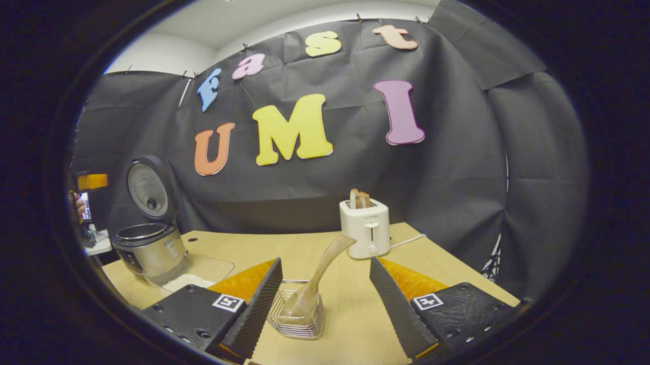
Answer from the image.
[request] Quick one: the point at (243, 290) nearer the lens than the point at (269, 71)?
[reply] Yes.
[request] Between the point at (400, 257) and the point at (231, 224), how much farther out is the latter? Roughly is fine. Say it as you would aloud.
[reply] Thirty-seven centimetres.
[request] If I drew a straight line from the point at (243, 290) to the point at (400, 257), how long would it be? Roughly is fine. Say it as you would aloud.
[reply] Forty-seven centimetres.
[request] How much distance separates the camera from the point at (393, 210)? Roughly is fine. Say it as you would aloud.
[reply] Sixty-eight centimetres.
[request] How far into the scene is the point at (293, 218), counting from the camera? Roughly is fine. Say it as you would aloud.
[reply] Seventy-four centimetres.
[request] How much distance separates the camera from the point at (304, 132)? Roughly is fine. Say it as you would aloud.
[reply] Seventy centimetres.
